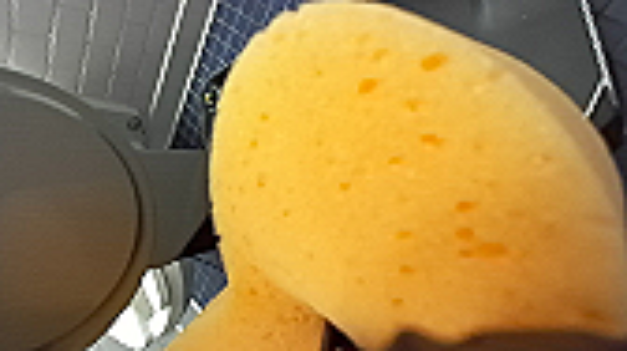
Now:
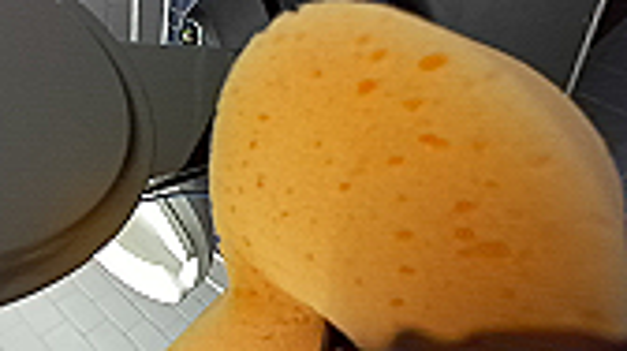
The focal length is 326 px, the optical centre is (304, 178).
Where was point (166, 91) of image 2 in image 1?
[171, 189]
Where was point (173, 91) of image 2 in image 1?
[177, 189]
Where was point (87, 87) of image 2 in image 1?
[105, 203]
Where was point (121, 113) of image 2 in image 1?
[127, 229]
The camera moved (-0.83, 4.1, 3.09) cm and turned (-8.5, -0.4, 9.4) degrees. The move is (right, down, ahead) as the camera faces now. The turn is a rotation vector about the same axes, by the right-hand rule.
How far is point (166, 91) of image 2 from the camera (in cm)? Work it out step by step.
Same point in image 1: (171, 189)
Lens distortion: small
Corrected for the turn = (171, 189) rotated by (8.5, 0.4, -9.4) degrees = (173, 162)
Shift in y = 162 - 91 = 71 px
Pixels from centre = 162 - 178 = -16 px
Depth = (focal length * move down - pixels from centre * move ahead) / shift = (326 * 4.1 - (-16) * 3.09) / 71 = (1336.6 - (-49.44)) / 71 = 1386.04 / 71 = 19.5 cm
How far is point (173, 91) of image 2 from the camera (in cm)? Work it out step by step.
Same point in image 1: (177, 189)
Lens distortion: small
Corrected for the turn = (177, 189) rotated by (8.5, 0.4, -9.4) degrees = (179, 161)
Shift in y = 161 - 91 = 70 px
Pixels from centre = 161 - 178 = -17 px
Depth = (focal length * move down - pixels from centre * move ahead) / shift = (326 * 4.1 - (-17) * 3.09) / 70 = (1336.6 - (-52.53)) / 70 = 1389.13 / 70 = 19.8 cm
